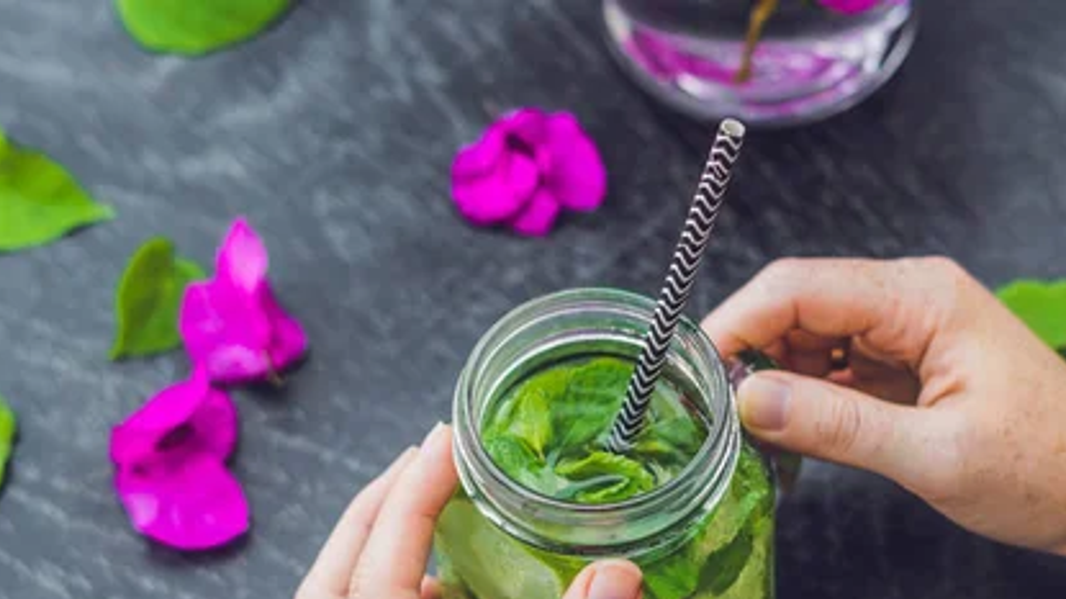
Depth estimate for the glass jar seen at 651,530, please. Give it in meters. Maybe 0.738 meters.
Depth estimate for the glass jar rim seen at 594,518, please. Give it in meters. Maybe 0.726 meters.
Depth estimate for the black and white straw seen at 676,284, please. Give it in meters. Maybe 0.706 meters.
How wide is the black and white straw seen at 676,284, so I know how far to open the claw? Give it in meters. Roughly 0.006 meters.
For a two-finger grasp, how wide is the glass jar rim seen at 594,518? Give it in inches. My estimate is 2.8 inches.
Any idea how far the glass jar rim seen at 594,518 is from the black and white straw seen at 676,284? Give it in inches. My estimate is 2.5 inches.
